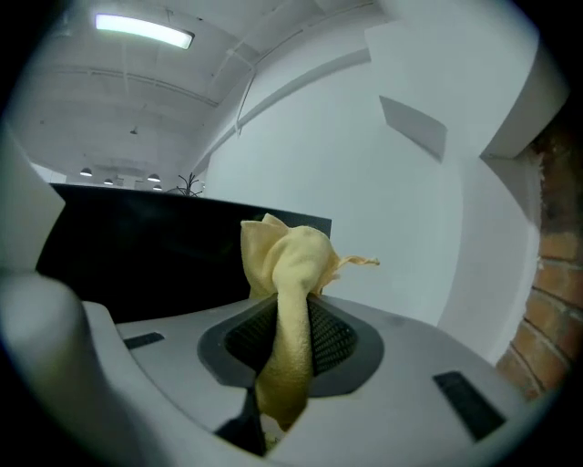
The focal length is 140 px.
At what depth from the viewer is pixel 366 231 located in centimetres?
41.1

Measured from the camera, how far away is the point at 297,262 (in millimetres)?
106

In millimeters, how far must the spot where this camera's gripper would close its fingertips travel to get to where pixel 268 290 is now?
15

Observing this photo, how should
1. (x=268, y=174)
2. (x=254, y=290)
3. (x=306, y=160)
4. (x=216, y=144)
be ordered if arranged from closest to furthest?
(x=254, y=290)
(x=306, y=160)
(x=268, y=174)
(x=216, y=144)

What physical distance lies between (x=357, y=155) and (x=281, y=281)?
52.3 cm

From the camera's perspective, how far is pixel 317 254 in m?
0.11

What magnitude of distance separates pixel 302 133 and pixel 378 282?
28.88 inches

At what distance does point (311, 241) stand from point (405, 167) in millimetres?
450

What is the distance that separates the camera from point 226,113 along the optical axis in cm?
150.3

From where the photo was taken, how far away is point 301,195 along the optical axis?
0.60 meters

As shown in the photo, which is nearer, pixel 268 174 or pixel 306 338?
pixel 306 338

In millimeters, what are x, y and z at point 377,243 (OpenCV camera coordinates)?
(263, 41, 384)

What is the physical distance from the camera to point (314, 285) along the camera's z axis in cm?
10.5

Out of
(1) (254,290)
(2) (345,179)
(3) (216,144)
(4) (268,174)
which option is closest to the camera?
(1) (254,290)

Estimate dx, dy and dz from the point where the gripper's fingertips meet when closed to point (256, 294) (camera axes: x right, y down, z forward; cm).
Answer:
(-2.6, 0.6, 1.1)

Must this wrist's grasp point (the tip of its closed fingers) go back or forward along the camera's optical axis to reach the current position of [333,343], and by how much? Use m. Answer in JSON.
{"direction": "back", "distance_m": 0.041}

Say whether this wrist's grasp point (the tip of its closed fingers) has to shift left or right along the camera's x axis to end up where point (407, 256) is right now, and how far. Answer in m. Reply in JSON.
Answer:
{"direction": "right", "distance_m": 0.336}

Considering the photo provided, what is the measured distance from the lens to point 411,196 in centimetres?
32.3

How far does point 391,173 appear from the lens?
14.34 inches

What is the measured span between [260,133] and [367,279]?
111.8cm

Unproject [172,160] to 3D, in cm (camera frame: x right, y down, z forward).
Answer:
(-318.6, -186.1, 272.9)

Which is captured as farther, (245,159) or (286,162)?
(245,159)

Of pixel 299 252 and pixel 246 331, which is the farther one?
pixel 299 252

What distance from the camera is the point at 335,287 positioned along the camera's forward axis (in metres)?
0.46

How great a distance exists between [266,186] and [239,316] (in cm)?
78.5

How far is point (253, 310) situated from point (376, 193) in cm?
46.6

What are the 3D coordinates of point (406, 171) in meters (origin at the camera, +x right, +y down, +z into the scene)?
(0.352, -0.182, 0.332)
